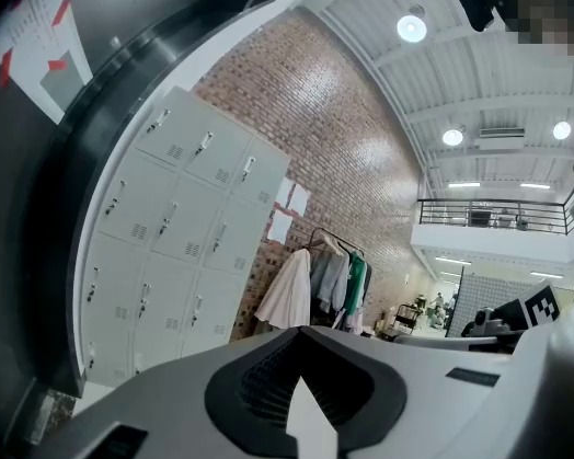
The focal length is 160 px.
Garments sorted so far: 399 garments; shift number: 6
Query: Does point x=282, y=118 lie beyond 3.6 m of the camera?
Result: no
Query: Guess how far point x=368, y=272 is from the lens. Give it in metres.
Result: 1.82
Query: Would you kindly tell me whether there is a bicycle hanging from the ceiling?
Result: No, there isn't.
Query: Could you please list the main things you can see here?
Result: I can see grey lockers, a rack of clothes, a brick wall, sheets of paper, ceiling lights, a railed balcony and a light-coloured table.
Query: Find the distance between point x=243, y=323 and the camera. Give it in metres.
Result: 1.45
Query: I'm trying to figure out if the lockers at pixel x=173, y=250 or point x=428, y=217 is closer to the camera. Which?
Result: lockers at pixel x=173, y=250
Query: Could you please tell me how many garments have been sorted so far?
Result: So far, 399 garments have been sorted.
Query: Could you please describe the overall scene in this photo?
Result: This is a tilted, wide-angle view of a large indoor space with a brick wall and a high white ceiling with lights. Pale storage units with small doors stand near a rack of hanging garments, and a railed upper level is visible in the background. Part of a dark gripper shows at the bottom, over a light-coloured surface.
